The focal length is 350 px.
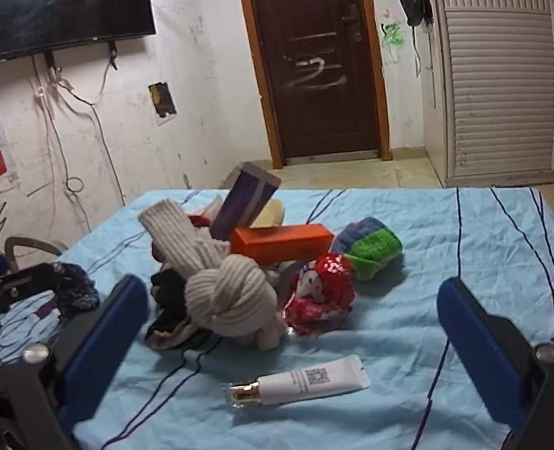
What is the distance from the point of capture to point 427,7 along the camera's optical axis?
1398mm

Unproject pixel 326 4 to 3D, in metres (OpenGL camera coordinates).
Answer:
(0.338, 1.514, -2.052)

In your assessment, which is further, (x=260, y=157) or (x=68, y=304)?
(x=260, y=157)

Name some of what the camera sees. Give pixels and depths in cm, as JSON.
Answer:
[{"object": "white tube", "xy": [300, 385], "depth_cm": 19.6}, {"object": "knotted cream sock", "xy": [229, 294], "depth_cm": 21.4}]

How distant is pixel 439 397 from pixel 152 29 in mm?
1836

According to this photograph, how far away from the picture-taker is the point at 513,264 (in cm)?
25.2

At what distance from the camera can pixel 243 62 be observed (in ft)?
7.66

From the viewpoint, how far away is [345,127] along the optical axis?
2484mm

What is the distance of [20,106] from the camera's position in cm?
88.4

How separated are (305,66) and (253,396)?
247.1 cm

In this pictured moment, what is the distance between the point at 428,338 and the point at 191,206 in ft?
1.22

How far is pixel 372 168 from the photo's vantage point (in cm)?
239.4

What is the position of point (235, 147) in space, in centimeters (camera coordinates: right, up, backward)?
(-33.5, 61.3, -270.4)

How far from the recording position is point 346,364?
0.21m

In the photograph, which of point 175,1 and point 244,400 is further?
point 175,1

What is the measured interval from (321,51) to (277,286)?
2.33 metres

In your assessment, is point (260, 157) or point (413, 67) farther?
point (260, 157)

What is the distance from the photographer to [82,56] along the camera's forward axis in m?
1.14
